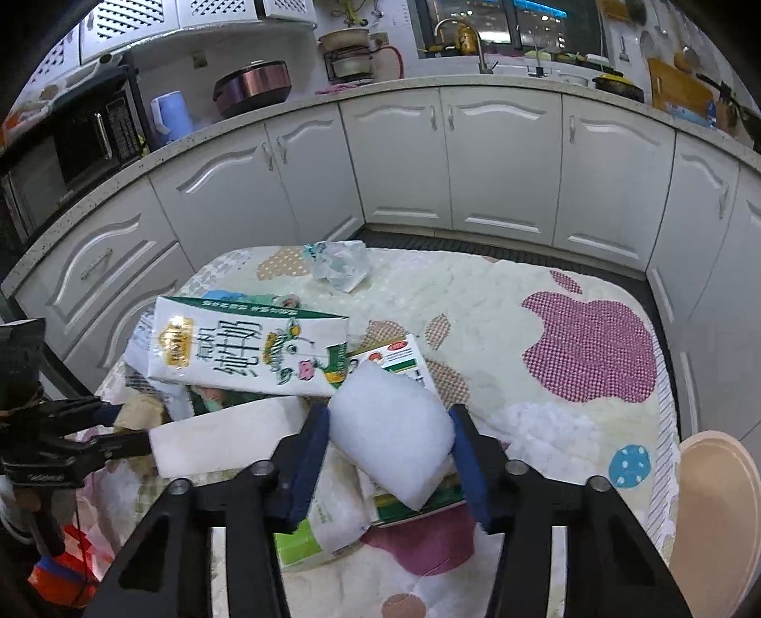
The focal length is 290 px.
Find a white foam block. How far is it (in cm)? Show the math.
Location: (389, 426)
Endpoints: (362, 470), (426, 388)
Size in the image = sqrt((426 - 362)^2 + (470 - 388)^2) = 104 px
Actual size: about 4.3 cm
Depth = focal length * actual size / size in the image = 290 * 4.3 / 104 = 12.0 cm
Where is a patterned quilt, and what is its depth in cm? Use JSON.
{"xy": [553, 359], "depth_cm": 18.4}
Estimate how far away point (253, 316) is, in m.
0.150
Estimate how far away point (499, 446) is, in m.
0.090
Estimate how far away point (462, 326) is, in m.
0.222
